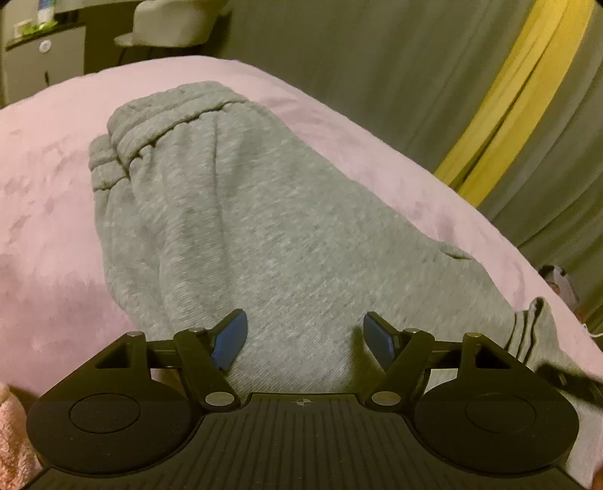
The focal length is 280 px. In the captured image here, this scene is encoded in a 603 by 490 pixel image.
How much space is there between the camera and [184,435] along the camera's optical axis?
0.047m

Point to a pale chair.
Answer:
(169, 22)

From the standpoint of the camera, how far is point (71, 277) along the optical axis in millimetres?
126

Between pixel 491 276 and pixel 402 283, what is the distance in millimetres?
216

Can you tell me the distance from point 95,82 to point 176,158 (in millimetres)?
357

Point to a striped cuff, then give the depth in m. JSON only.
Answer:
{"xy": [528, 332], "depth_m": 0.209}

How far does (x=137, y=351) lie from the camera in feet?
0.245

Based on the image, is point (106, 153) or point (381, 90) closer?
point (106, 153)

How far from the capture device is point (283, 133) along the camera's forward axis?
214 millimetres

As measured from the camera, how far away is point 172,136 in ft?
0.500

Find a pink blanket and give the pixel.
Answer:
(49, 188)

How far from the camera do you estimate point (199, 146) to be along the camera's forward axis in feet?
0.517

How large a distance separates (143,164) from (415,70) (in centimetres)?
105.4

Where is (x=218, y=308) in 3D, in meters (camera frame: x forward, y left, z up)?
(0.132, 0.043, -0.027)

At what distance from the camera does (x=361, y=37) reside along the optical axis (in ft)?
2.754

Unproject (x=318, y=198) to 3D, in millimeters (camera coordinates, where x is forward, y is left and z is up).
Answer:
(196, -10, 40)

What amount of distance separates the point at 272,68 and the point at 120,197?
50.15 inches

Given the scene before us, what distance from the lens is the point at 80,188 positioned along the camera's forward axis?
0.170m

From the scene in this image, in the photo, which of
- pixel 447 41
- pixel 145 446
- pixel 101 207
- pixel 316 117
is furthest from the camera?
pixel 447 41

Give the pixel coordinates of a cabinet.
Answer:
(45, 63)

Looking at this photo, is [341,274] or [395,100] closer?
[341,274]
